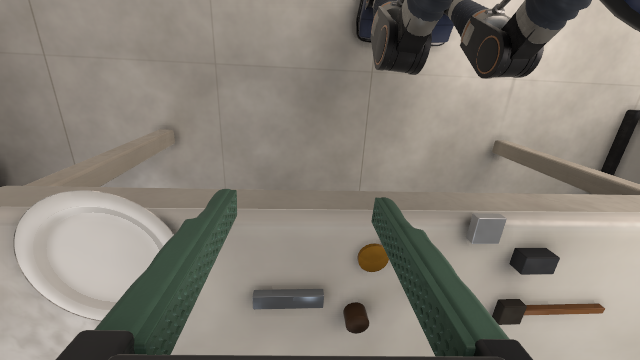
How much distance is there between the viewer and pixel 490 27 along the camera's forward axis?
2.279 feet

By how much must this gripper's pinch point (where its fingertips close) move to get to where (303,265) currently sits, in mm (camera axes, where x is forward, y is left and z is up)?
(301, 20, -128)

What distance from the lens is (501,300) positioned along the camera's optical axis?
525mm

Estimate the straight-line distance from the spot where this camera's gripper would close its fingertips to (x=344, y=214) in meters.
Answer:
0.292

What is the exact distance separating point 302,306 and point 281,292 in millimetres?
43

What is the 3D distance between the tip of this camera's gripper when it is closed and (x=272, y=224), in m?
0.283

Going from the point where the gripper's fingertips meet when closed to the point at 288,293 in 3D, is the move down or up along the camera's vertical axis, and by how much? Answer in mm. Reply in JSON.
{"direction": "down", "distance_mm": 177}

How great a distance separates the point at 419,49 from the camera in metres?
0.636

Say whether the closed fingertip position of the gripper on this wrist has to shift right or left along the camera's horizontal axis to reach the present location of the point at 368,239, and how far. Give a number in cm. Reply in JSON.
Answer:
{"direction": "right", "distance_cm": 8.8}

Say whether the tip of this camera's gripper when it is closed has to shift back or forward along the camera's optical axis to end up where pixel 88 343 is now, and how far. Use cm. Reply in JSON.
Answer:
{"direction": "back", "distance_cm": 10.4}

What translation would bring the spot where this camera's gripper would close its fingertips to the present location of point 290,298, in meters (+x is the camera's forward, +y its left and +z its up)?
(0.301, 0.041, -0.183)

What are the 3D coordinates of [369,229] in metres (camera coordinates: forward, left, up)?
(0.452, -0.080, -0.080)

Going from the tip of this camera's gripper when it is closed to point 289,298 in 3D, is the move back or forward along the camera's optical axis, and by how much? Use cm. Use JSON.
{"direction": "forward", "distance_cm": 30.1}

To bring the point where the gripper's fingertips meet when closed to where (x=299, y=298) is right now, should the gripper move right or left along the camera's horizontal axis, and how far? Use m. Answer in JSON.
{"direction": "left", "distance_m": 0.026}

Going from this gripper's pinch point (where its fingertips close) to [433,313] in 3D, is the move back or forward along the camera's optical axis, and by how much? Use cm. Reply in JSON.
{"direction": "back", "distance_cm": 7.7}

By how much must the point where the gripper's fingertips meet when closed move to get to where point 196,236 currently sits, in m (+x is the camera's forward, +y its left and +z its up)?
(-0.056, 0.041, -0.007)

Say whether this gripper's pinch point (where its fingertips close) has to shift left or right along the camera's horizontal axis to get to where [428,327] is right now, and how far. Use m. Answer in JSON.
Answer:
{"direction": "right", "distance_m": 0.045}

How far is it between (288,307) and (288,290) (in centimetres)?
2.8

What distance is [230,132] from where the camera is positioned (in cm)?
114.9

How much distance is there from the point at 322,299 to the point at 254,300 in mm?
114
